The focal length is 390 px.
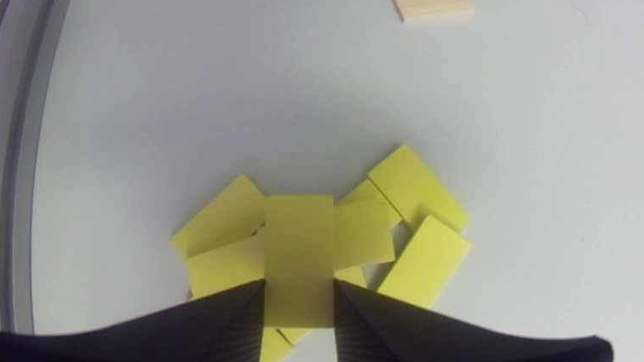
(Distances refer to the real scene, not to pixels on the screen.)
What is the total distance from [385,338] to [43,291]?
16.7 centimetres

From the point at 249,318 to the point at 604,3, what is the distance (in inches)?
10.59

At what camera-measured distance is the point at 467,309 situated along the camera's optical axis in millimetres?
145

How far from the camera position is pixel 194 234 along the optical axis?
0.149m

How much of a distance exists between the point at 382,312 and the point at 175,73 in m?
0.146

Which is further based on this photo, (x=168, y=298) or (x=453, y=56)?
(x=453, y=56)

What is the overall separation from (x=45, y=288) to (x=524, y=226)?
22.3cm

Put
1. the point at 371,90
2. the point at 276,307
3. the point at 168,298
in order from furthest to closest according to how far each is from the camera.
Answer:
1. the point at 371,90
2. the point at 168,298
3. the point at 276,307

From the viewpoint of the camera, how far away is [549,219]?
153 millimetres

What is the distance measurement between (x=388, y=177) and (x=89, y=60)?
0.550ft

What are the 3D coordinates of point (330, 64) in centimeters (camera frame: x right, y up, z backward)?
(0.4, 5.3, -17.2)

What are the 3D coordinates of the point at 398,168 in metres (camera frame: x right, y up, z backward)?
(0.030, 0.005, -0.154)

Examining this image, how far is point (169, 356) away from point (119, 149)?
0.132m

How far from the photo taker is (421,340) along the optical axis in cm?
6.8

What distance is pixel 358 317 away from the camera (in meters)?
0.089

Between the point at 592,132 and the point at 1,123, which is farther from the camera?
the point at 592,132

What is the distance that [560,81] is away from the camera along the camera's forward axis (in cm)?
17.0

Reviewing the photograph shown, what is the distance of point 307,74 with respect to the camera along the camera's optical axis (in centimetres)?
17.1

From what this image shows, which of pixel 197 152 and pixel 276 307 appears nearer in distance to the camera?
pixel 276 307

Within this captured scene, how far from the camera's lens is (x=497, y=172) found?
0.158 metres

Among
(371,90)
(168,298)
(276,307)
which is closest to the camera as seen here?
(276,307)

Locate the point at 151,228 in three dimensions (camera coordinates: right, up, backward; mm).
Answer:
(-73, -20, -155)

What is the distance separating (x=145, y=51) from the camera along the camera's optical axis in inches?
6.98
